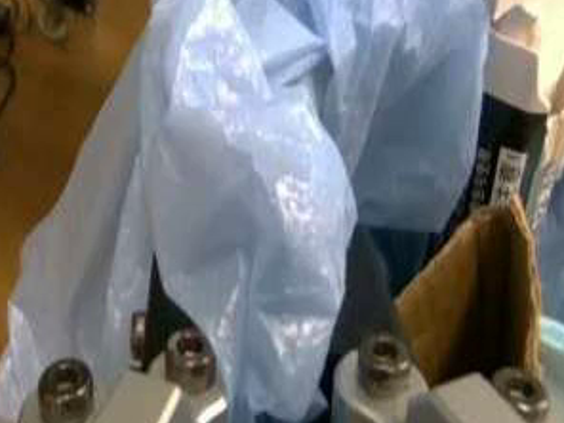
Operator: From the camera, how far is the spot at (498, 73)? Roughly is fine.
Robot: around 0.14 m
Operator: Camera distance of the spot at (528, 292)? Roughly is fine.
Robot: around 0.12 m
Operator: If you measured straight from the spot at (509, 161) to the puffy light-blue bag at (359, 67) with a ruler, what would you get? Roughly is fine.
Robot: around 0.06 m
